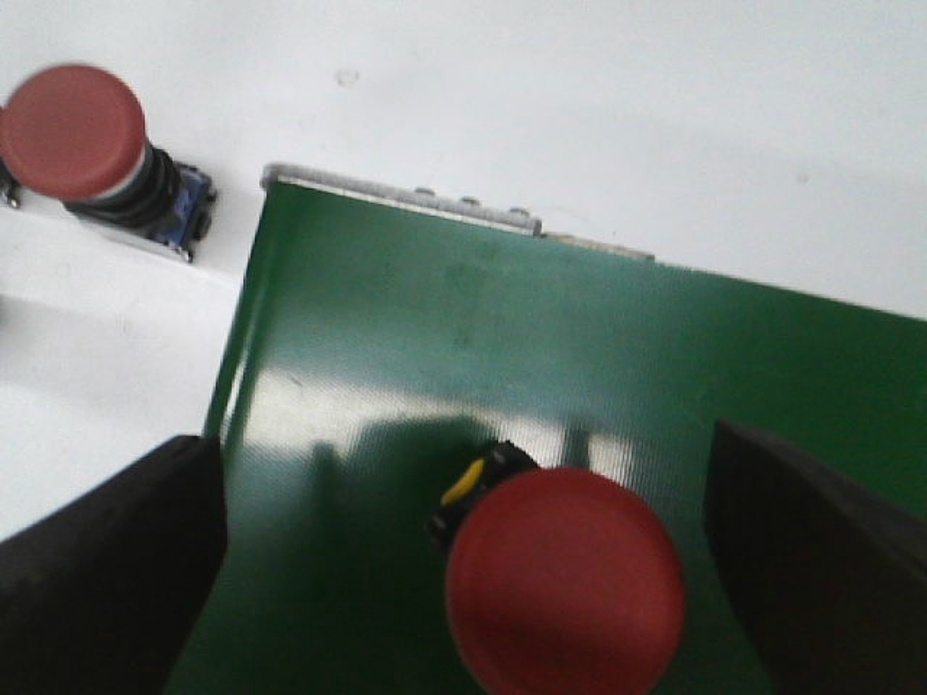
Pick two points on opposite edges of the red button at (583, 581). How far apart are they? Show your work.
Real span: about 3.5 cm
Edge pixels: (446, 581), (681, 581)
Span in the image = 681 - 446 = 235 px
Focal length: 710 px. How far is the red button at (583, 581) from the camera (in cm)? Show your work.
Depth = focal length * real span / span in the image = 710 * 3.5 / 235 = 10.6 cm
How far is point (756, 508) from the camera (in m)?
0.093
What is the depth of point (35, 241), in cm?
26.7
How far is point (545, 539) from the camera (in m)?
0.107
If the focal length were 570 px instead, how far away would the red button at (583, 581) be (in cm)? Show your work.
Depth = focal length * real span / span in the image = 570 * 3.5 / 235 = 8.5 cm
